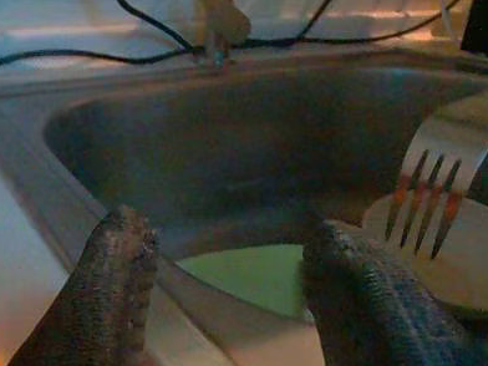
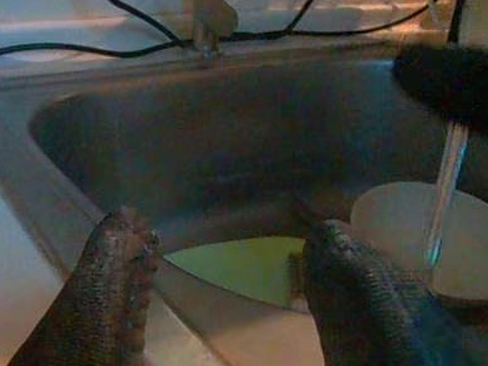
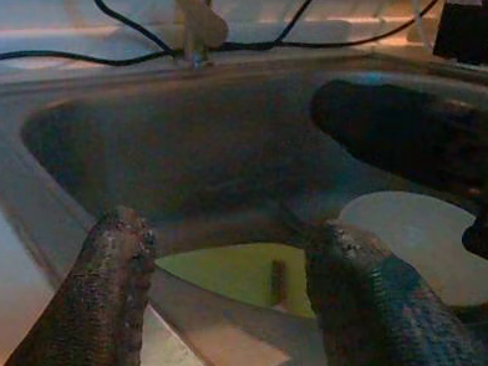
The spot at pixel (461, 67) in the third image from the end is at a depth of 58.0 cm.
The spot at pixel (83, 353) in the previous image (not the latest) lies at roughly 6.1 cm from the camera.
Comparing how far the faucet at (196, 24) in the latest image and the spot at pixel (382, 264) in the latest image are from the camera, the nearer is the spot at pixel (382, 264) in the latest image.
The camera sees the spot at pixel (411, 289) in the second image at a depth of 7.5 cm.
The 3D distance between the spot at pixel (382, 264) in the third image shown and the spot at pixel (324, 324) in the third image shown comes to 1.5 cm.
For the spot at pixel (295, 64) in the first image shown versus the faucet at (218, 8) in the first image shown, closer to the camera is the faucet at (218, 8) in the first image shown.
